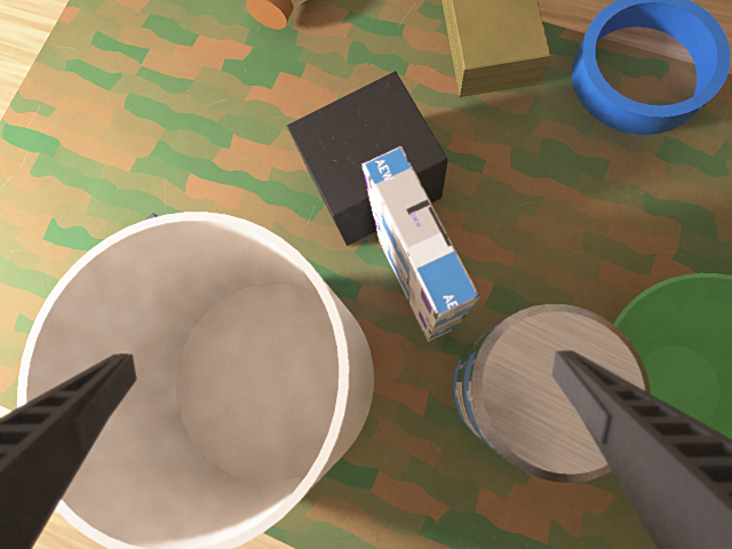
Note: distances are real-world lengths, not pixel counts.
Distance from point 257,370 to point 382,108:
18.1 cm
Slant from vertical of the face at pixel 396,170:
90 deg
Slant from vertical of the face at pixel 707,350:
43 deg
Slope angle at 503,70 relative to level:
90 deg
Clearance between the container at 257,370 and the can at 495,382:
5.0 cm
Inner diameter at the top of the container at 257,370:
12.6 cm
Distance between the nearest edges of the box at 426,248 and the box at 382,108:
0.8 cm
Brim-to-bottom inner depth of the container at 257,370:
13.3 cm
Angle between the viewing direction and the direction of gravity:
13 deg
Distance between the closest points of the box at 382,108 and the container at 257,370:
3.4 cm
